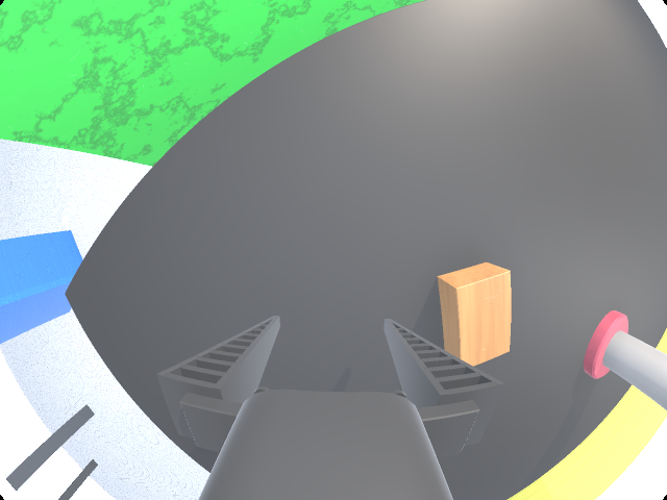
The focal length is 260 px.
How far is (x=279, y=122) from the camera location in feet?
0.522

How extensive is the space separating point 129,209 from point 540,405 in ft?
1.550

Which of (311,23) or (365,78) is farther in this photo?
(311,23)

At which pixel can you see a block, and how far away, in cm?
(476, 313), 14.3 cm

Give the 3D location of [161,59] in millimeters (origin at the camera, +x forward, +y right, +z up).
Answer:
(279, -291, 321)

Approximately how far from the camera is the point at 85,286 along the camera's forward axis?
7.04 inches

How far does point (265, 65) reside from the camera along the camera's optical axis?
1.592 ft

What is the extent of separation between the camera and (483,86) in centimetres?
15.2

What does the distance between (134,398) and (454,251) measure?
35.7cm

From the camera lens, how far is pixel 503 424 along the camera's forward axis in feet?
0.645

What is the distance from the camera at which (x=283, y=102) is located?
0.157 metres

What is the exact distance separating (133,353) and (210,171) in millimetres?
195

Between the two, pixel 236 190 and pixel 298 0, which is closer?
pixel 236 190

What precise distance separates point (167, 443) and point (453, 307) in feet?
5.635

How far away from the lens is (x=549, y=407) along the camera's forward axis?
0.196 m

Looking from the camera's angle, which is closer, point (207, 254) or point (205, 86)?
point (207, 254)

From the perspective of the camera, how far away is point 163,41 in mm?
246

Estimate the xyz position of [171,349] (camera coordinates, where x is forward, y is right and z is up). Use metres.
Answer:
(0.185, -0.143, -0.088)
